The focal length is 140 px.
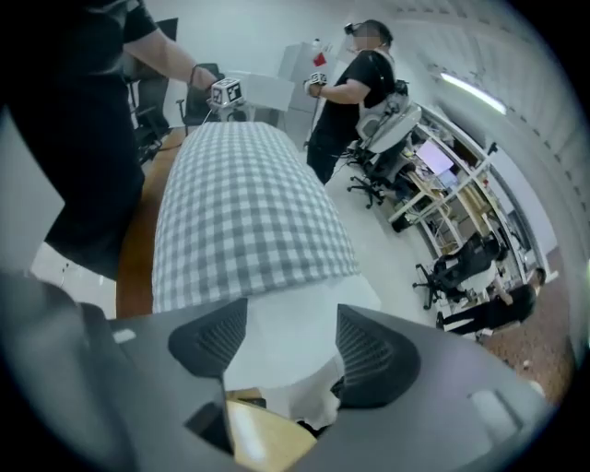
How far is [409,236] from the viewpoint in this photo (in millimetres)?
2007

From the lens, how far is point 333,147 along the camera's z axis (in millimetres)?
900

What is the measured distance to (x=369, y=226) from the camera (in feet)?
5.81

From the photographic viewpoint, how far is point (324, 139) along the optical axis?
2.870 feet

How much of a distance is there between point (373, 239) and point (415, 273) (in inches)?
35.01

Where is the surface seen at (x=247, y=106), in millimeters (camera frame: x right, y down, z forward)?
(-424, -1133, 973)

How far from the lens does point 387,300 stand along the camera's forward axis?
4.165 feet

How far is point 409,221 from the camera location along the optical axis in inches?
68.07

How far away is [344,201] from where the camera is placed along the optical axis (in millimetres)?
1876

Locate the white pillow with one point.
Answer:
(296,310)

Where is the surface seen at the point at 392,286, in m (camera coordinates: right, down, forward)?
(1.157, 0.651, 1.382)

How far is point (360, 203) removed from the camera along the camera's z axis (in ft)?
6.50
